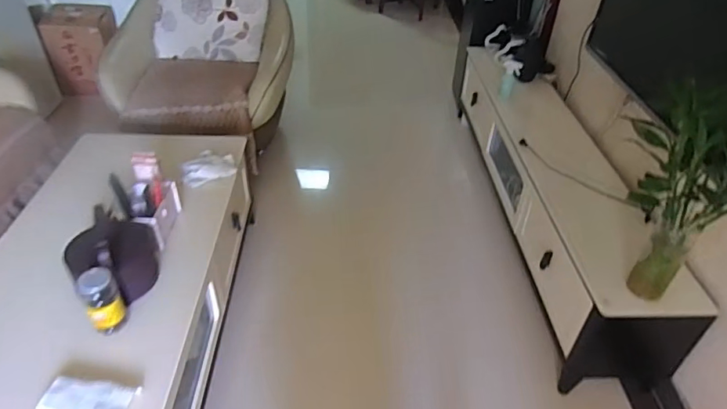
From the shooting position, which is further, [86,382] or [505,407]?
[505,407]

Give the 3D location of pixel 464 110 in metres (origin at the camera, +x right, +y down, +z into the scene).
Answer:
(0.586, -0.545, 2.864)

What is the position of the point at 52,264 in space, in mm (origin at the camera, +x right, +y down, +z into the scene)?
(-985, 190, 1568)

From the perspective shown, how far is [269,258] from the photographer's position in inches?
87.37

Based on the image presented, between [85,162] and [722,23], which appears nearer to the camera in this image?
[722,23]

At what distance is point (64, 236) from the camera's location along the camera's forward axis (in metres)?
1.620

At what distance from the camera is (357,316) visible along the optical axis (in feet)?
6.287

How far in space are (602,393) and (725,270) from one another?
542 mm

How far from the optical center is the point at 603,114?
2010 mm

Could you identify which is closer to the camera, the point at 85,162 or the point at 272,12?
the point at 85,162

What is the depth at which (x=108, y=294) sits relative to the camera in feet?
4.011

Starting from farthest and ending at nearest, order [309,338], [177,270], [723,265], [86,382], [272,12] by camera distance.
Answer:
[272,12] → [309,338] → [177,270] → [723,265] → [86,382]

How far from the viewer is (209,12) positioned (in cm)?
247.7

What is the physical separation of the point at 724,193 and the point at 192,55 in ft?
7.622

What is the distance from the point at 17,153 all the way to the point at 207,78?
855 millimetres

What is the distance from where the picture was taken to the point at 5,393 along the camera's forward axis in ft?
4.605

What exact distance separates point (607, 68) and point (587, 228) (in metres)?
0.718

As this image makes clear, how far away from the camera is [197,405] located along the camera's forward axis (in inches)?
56.87

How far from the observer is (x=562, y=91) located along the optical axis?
94.96 inches

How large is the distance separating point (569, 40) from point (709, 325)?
1365 mm

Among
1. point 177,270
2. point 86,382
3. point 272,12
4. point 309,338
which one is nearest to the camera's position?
point 86,382

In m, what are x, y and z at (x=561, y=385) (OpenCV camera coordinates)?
(0.652, 0.598, 1.634)

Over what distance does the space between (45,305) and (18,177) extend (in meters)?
0.755
